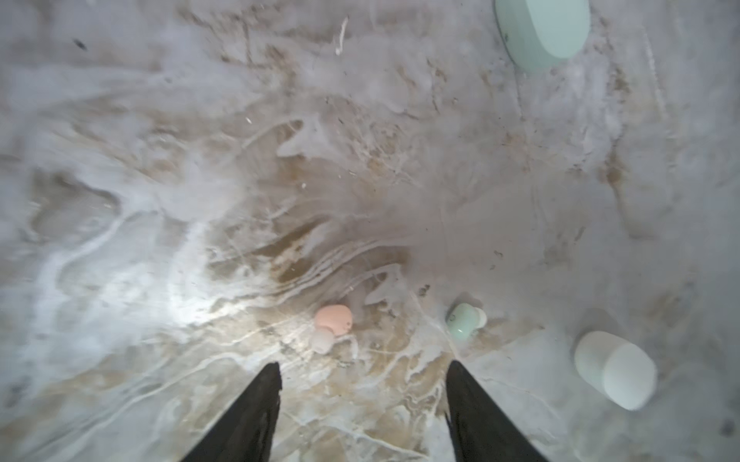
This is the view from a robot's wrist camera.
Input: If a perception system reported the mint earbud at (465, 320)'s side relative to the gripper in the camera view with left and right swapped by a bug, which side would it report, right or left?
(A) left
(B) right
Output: A
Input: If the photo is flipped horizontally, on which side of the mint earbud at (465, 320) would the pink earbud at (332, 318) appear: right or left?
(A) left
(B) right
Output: B
